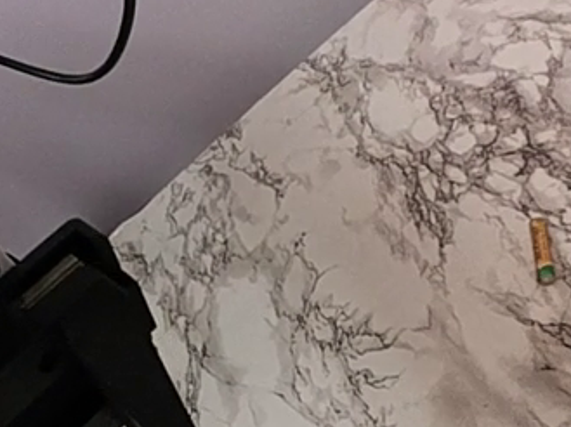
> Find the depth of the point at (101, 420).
Maybe 17.7 cm.
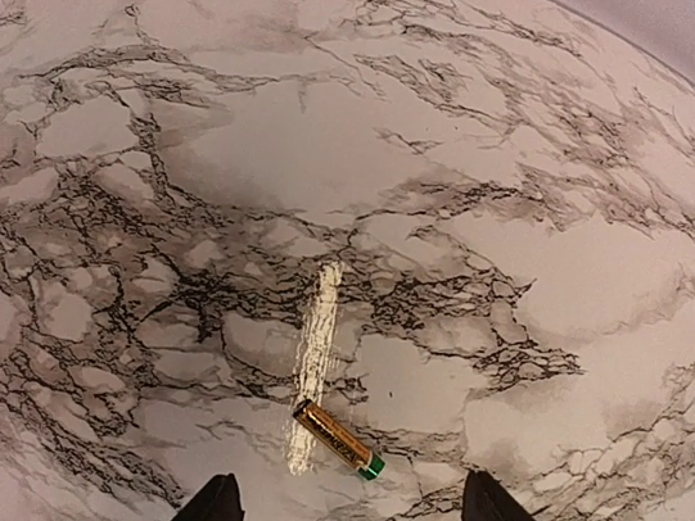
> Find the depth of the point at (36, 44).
Maybe 20.2 cm.
